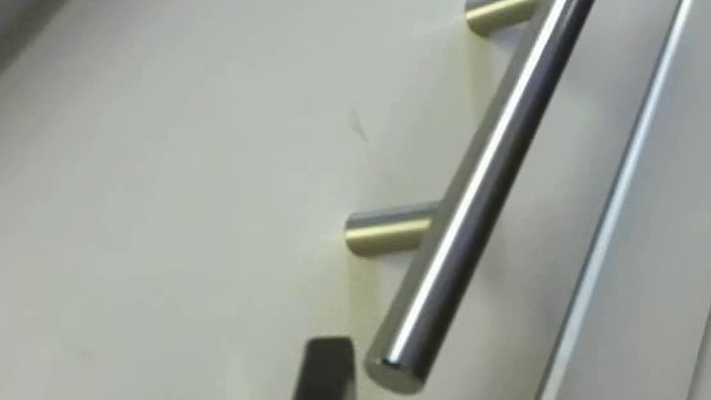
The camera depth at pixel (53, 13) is 16.6 centimetres.
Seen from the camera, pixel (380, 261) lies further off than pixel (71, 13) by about 4.4 centimetres.
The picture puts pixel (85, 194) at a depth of 16.4 centimetres.
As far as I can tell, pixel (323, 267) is 20.0 centimetres from the camera.
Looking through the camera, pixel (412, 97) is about 22.8 centimetres away.
